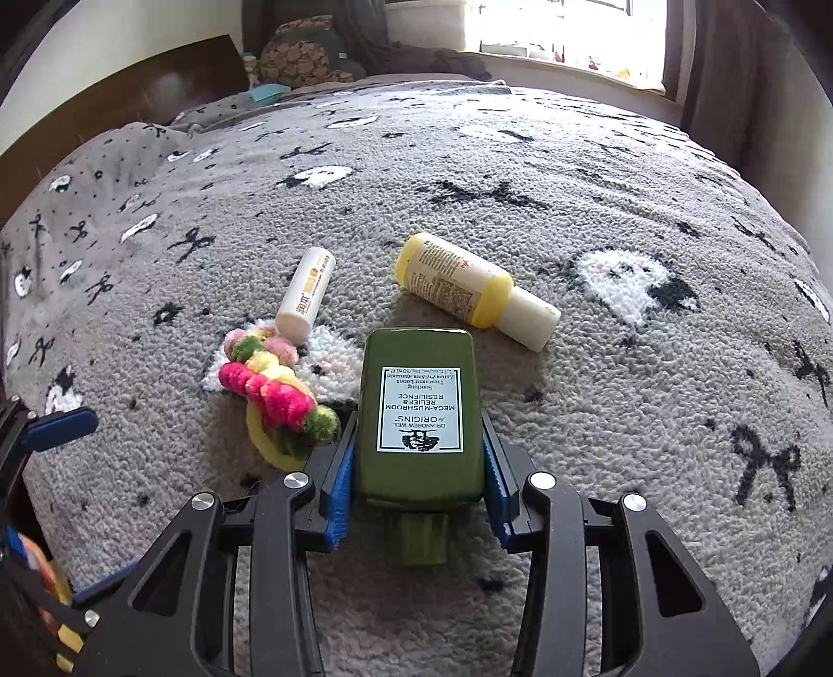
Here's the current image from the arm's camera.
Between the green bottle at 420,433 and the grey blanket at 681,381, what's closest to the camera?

the green bottle

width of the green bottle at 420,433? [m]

about 0.04 meters

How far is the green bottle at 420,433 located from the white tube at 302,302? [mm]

about 94 millimeters

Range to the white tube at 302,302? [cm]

about 15 centimeters

